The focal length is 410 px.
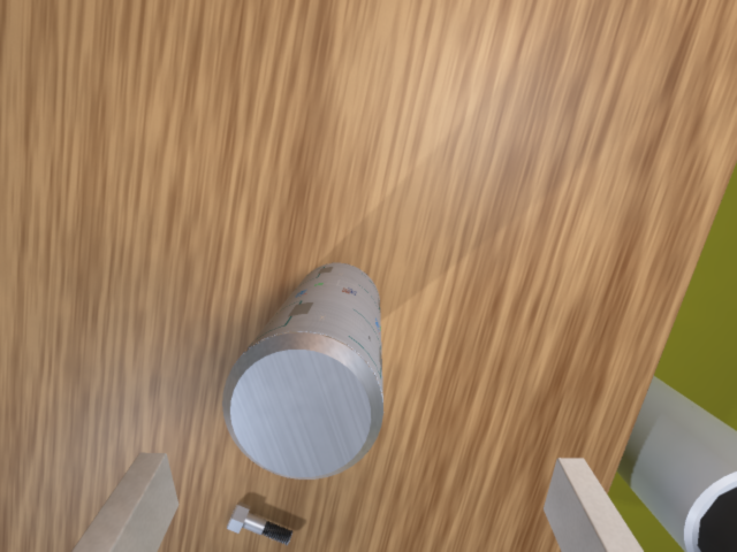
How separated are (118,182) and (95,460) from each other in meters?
0.195

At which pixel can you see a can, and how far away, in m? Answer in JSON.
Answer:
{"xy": [311, 378], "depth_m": 0.128}

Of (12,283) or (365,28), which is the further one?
(12,283)

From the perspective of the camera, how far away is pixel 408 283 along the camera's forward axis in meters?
0.259

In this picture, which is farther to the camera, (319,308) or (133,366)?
(133,366)

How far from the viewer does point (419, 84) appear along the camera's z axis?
23.4cm

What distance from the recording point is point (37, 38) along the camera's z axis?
0.765 feet

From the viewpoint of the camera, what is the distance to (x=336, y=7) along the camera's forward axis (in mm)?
227

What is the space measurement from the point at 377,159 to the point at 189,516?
0.930 ft

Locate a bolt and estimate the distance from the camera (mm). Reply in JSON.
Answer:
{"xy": [257, 524], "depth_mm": 284}

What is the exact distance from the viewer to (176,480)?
291 mm

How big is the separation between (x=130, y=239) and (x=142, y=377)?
93 mm

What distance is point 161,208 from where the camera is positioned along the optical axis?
0.826 ft

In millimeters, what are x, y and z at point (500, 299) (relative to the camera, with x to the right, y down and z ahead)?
(83, 15, 260)

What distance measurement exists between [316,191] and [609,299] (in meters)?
0.195

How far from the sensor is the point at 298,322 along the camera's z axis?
0.456 ft

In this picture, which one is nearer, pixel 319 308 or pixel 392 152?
pixel 319 308

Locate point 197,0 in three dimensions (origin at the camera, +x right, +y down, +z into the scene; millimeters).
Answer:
(-95, -153, 228)

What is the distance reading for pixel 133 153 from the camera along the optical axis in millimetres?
245
